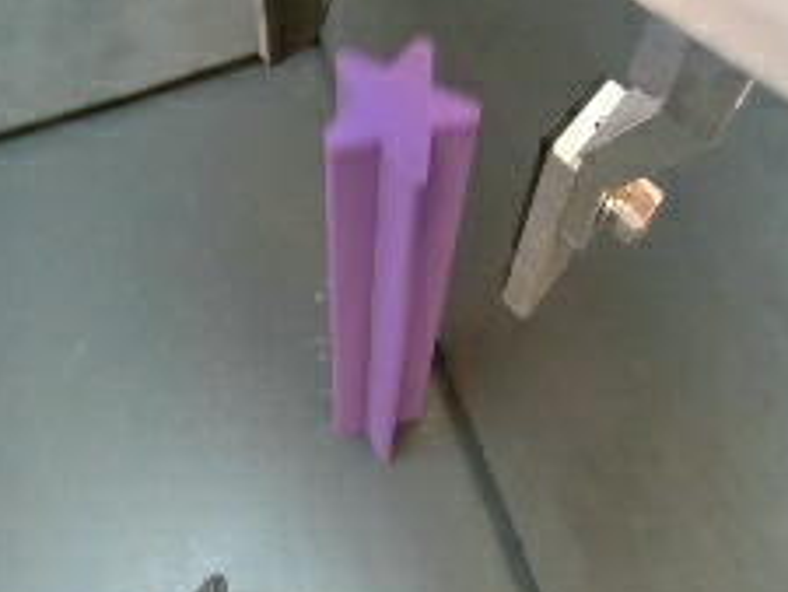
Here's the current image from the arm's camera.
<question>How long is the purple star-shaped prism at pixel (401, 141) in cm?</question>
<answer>14.7 cm</answer>
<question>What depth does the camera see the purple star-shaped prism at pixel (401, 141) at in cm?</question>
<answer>14.6 cm</answer>
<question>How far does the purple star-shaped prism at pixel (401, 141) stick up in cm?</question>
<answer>15.1 cm</answer>
